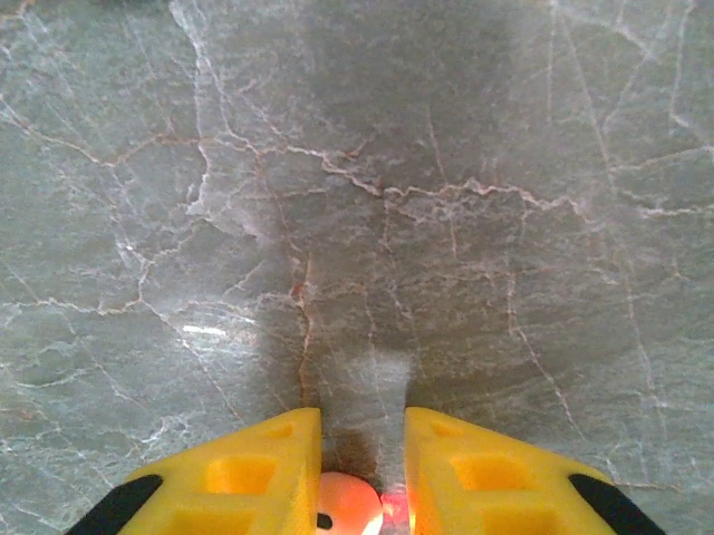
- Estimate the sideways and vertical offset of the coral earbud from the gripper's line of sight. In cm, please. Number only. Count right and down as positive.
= (-0.3, +1.4)
